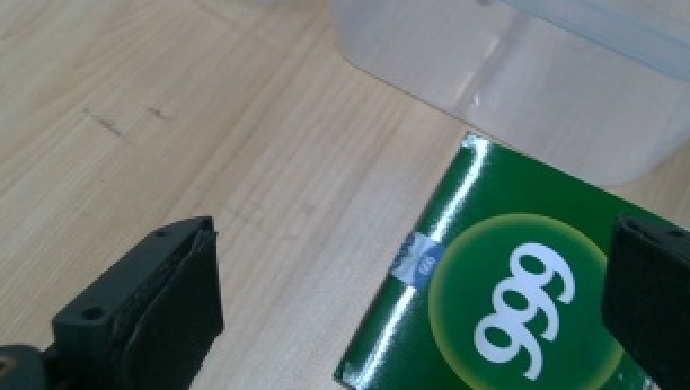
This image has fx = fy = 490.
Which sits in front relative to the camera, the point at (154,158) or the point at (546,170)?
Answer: point at (546,170)
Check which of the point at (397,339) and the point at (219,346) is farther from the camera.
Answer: point at (219,346)
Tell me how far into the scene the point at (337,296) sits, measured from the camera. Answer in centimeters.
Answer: 22.0
